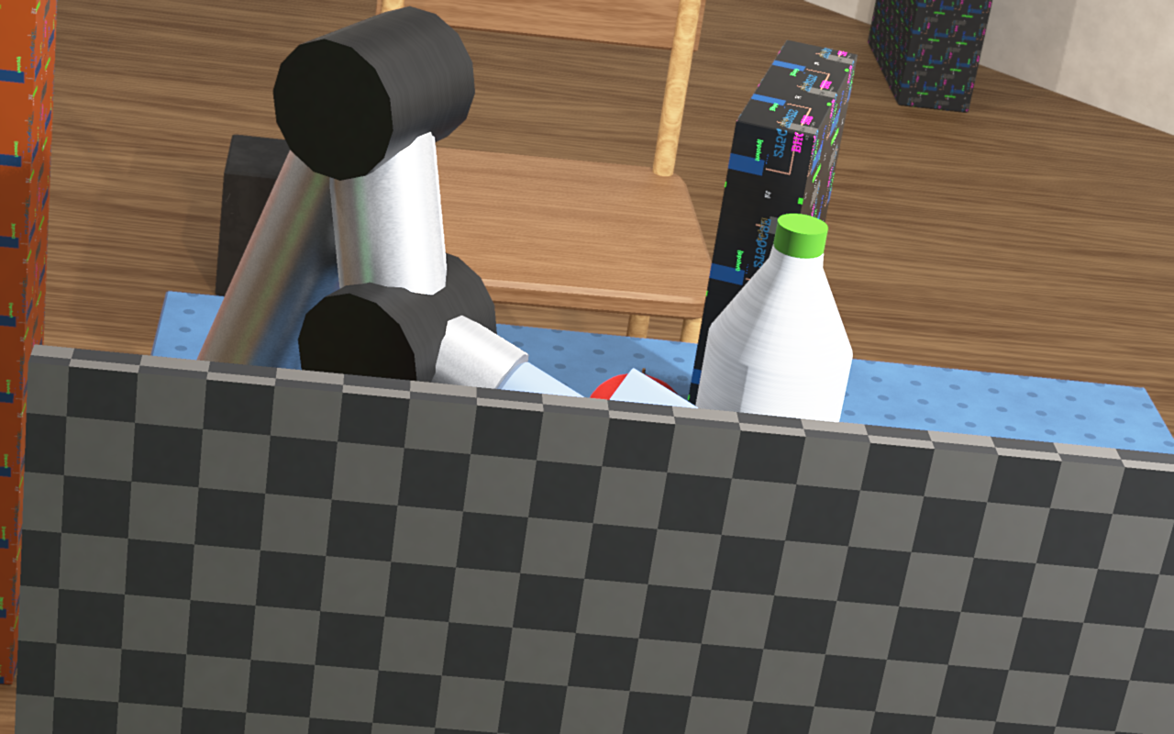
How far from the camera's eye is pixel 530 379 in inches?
53.62

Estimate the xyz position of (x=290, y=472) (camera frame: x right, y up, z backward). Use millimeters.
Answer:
(-149, -53, -1203)

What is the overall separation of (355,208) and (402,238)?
1.23 inches

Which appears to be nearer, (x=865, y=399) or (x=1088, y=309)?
(x=865, y=399)

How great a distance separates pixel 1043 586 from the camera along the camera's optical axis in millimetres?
1258

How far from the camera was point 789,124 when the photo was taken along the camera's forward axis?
1573 mm

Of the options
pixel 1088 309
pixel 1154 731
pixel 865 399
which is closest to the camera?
pixel 1154 731

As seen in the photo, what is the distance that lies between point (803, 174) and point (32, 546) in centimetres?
59.4

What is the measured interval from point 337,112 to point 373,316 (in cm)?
11.6

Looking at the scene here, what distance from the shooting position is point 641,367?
193.0 centimetres

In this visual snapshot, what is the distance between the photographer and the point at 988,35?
5288 millimetres

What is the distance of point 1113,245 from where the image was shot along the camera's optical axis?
4448 mm

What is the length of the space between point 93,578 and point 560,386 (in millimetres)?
294

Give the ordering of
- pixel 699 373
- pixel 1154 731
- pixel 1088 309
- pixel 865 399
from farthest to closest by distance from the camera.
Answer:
pixel 1088 309, pixel 865 399, pixel 699 373, pixel 1154 731

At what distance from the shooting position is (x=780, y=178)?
157.5 centimetres

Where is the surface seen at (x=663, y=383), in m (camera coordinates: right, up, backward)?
(0.056, -0.012, -1.755)

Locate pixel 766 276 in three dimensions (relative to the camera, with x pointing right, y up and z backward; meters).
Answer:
(0.107, 0.054, -1.423)

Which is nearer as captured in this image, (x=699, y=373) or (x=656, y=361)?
(x=699, y=373)

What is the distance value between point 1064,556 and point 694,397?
1.470 feet

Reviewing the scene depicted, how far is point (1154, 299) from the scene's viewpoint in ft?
13.91

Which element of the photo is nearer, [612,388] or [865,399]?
[612,388]

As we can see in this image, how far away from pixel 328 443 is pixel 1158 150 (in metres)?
4.02

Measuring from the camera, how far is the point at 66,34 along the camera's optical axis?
15.419 feet
